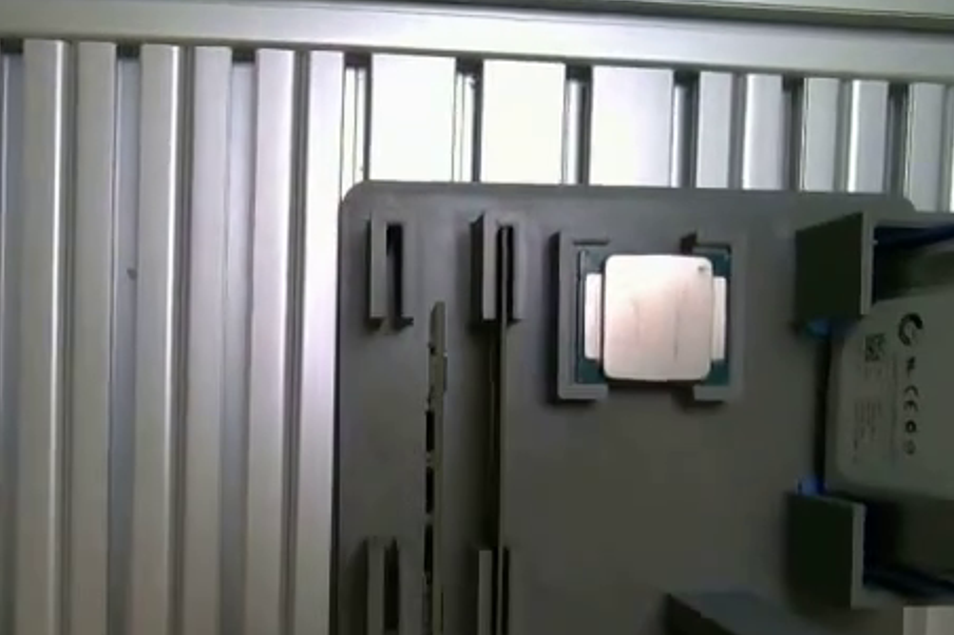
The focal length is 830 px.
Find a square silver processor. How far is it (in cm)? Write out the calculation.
Location: (651, 319)
Opposite edges: (585, 317), (722, 317)
Span in pixels = 722 - 585 = 137 px
Physical span ≈ 4.8 cm
Depth = focal length × physical span / span in pixels = 830 × 4.8 / 137 = 29.1 cm
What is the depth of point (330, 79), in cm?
29.1
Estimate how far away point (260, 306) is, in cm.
29.4
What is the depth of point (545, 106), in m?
0.296
